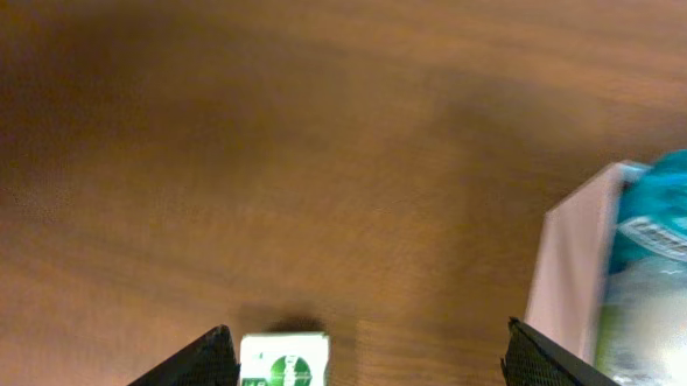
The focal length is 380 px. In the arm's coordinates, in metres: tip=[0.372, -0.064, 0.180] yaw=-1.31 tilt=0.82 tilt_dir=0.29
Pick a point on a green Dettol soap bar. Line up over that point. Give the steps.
Green Dettol soap bar: at (284, 357)
Where the gripper would land: (379, 351)
Offset right in the picture ≈ -0.061 m
Offset up in the picture ≈ -0.004 m
Picture right, in the arm's axes = (cos(yaw), sin(yaw)) = (cos(-1.31), sin(-1.31)) = (0.258, -0.966)
Picture up, in the arm's axes = (-sin(yaw), cos(yaw)) = (0.966, 0.258)
Move = offset right * picture right + offset up * picture up = -0.061 * (0.258, -0.966) + (-0.004) * (0.966, 0.258) = (-0.020, 0.058) m
Target = tip + move = (0.372, -0.064) + (-0.020, 0.058) = (0.352, -0.006) m
Distance to move = sqrt((-0.020)^2 + 0.058^2) = 0.061 m
Lined up before moving (within 0.02 m)? 0.061 >= 0.02, so no
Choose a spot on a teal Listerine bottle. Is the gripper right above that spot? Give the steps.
Teal Listerine bottle: at (682, 205)
Where the gripper would land: (379, 351)
Offset right in the picture ≈ 0.140 m
Offset up in the picture ≈ 0.061 m
Picture right, in the arm's axes = (cos(yaw), sin(yaw)) = (cos(-1.31), sin(-1.31)) = (0.258, -0.966)
Picture up, in the arm's axes = (-sin(yaw), cos(yaw)) = (0.966, 0.258)
Move = offset right * picture right + offset up * picture up = 0.140 * (0.258, -0.966) + 0.061 * (0.966, 0.258) = (0.095, -0.120) m
Target = tip + move = (0.372, -0.064) + (0.095, -0.120) = (0.467, -0.184) m
Distance to move = sqrt(0.095^2 + (-0.120)^2) = 0.153 m
Lined up (within 0.02 m)? 0.153 >= 0.02, so no
